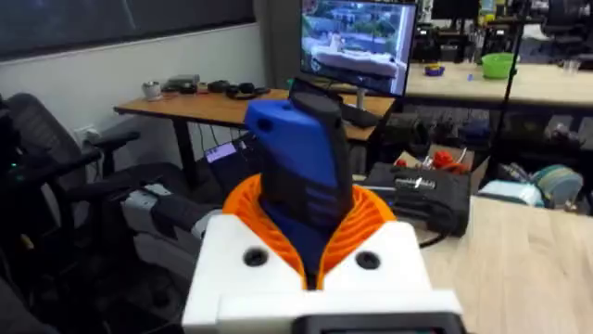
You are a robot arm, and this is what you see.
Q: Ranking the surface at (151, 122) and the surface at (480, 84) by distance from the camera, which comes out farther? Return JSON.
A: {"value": "surface at (151, 122)"}
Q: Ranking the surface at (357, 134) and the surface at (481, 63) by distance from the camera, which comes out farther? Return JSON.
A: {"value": "surface at (481, 63)"}
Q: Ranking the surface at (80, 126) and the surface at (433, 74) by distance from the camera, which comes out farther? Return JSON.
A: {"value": "surface at (433, 74)"}
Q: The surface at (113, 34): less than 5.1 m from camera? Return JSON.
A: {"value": true}
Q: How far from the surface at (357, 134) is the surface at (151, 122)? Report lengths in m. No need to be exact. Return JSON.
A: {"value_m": 1.7}
